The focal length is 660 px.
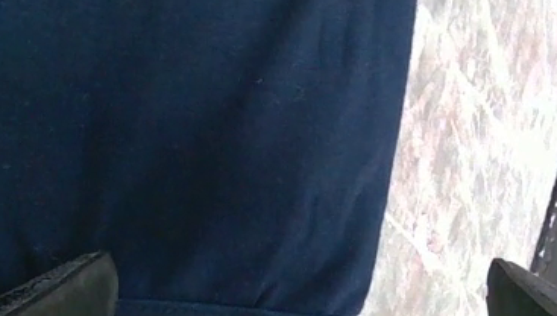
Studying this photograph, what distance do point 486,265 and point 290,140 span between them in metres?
0.190

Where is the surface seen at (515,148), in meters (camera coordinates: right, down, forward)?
(0.125, -0.005, 0.337)

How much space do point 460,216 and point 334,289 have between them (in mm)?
133

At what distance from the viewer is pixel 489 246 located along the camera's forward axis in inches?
12.75

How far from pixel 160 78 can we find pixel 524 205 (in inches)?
10.26

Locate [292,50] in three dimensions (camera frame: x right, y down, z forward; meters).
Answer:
(0.004, -0.028, 0.174)

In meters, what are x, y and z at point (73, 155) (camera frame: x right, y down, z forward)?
(-0.043, 0.000, 0.142)

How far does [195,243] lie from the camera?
16.2cm

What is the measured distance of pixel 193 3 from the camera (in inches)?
6.33

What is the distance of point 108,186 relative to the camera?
148 millimetres

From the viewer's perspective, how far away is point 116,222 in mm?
150

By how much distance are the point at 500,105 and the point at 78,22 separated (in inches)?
9.21

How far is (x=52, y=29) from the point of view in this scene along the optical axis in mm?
137

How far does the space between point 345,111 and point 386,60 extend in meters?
0.025

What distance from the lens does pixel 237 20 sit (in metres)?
0.168

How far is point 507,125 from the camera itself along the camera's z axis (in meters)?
0.328

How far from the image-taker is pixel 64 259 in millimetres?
141
